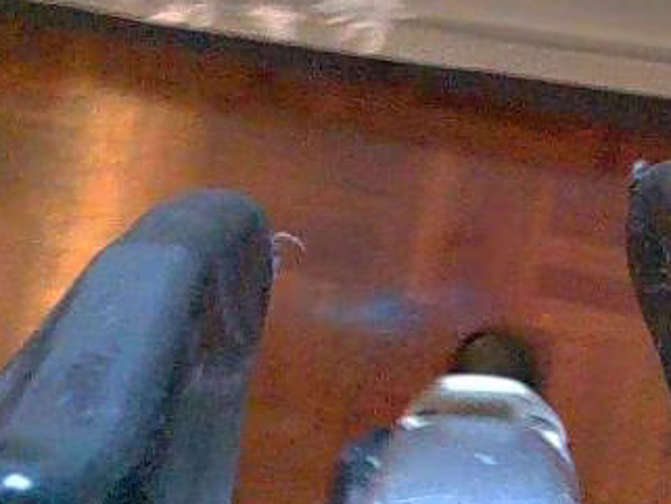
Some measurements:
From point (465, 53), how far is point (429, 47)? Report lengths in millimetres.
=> 20 mm.
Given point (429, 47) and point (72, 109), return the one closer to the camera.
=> Point (429, 47).
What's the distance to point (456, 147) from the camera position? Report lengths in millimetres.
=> 684 mm.
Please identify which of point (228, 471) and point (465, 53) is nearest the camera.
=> Point (228, 471).
